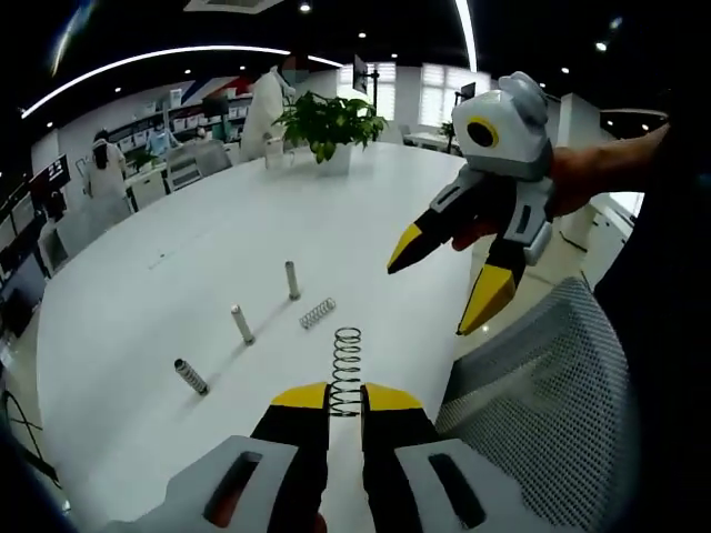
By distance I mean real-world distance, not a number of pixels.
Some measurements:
range pixel (452, 277) to pixel (311, 124): 665mm.
range pixel (430, 106) to pixel (230, 271): 5622mm.
range pixel (200, 176) to pixel (434, 138): 3257mm.
